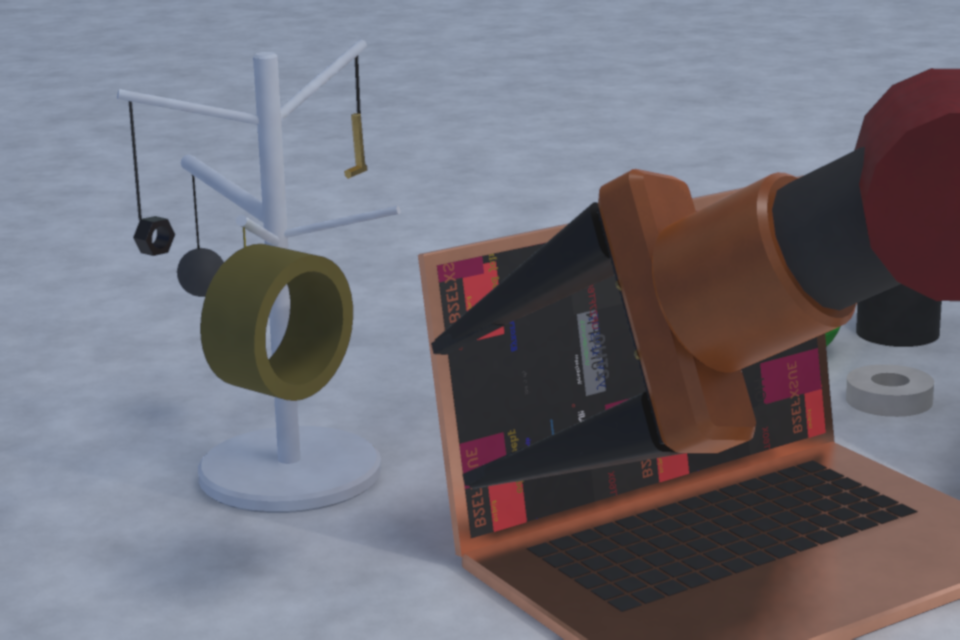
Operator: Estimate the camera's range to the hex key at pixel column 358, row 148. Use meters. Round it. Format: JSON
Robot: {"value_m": 1.4}
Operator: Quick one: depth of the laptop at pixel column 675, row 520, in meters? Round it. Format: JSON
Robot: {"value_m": 1.3}
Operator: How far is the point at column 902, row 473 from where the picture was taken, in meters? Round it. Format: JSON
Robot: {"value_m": 1.4}
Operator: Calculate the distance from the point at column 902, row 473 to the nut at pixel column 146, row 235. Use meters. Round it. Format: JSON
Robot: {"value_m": 0.6}
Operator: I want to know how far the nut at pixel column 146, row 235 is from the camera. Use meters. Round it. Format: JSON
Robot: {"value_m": 1.3}
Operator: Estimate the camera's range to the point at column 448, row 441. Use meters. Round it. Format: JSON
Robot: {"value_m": 1.3}
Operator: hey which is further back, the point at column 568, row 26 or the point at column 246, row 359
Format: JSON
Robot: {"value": "point at column 568, row 26"}
